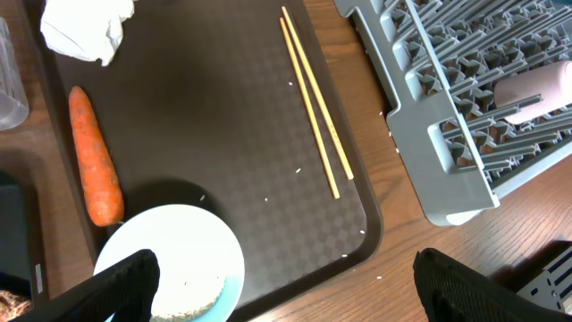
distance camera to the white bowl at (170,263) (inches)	10.7
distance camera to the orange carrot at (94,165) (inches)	10.2
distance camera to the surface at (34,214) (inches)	10.2
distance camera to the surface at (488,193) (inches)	12.2
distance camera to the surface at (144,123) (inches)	11.9
